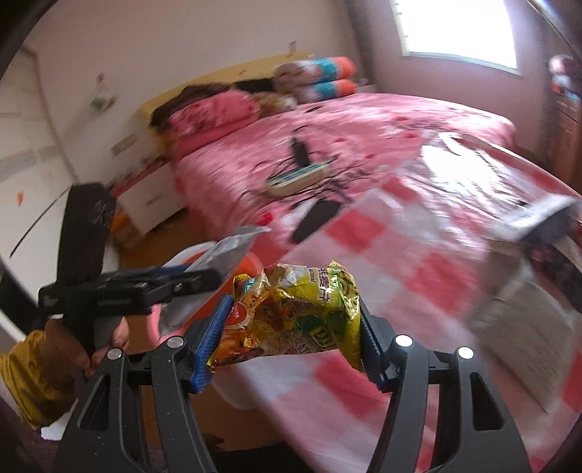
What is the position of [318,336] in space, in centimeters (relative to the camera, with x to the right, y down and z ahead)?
(1.1, 4.3, 9.4)

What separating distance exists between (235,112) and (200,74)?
0.785 meters

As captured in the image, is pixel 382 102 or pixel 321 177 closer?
pixel 321 177

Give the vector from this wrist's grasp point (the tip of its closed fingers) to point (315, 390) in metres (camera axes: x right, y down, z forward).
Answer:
(0.016, 0.077, 0.013)

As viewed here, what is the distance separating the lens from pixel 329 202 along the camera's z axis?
470 mm

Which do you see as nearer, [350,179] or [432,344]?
[432,344]

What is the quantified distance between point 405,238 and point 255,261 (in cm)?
22.9

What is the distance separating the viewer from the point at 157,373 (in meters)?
0.053

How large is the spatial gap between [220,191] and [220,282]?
59.1 cm

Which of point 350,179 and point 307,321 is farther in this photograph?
point 350,179

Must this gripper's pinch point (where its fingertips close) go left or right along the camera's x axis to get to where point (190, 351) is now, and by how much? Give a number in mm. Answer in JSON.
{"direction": "left", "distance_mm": 39}

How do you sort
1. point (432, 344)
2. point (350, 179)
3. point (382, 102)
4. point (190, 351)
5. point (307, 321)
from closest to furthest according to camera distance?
point (190, 351) → point (307, 321) → point (432, 344) → point (350, 179) → point (382, 102)

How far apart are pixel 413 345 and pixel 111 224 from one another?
0.274 meters

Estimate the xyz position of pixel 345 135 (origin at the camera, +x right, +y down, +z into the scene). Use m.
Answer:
(0.204, -0.417, 0.802)

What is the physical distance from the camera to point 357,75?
89.74 inches

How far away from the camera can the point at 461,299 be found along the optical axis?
154 millimetres

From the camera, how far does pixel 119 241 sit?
149.2 cm

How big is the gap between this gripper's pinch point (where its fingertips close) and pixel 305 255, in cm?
11.7

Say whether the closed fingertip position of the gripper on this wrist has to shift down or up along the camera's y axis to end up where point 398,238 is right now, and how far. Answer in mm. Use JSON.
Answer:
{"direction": "up", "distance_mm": 39}

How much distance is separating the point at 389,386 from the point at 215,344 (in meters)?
0.071

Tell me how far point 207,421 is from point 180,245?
1.125m

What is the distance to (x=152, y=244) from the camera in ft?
4.986

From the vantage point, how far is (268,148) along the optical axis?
0.911 metres

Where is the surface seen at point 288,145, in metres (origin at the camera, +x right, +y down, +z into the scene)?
(-0.021, -0.397, 0.877)

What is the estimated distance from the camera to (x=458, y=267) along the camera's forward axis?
0.176 m

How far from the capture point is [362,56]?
6.777 ft

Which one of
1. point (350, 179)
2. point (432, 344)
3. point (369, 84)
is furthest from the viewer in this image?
point (369, 84)
